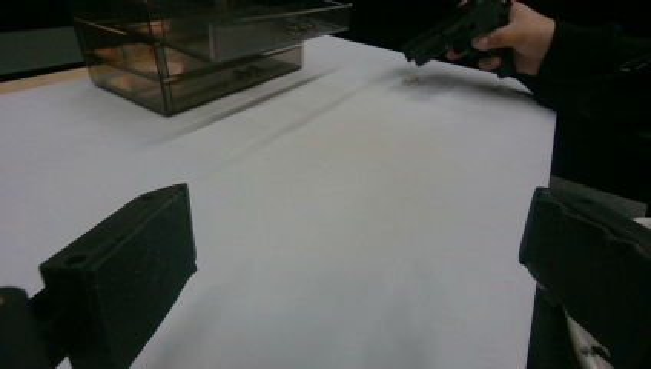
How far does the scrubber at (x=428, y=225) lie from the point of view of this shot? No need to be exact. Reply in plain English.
This photo doesn't show any scrubber.
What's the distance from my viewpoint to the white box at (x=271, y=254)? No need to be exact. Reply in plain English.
The camera can't see the white box from here.
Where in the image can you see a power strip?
I'd need a view that shows the power strip, and this one doesn't.
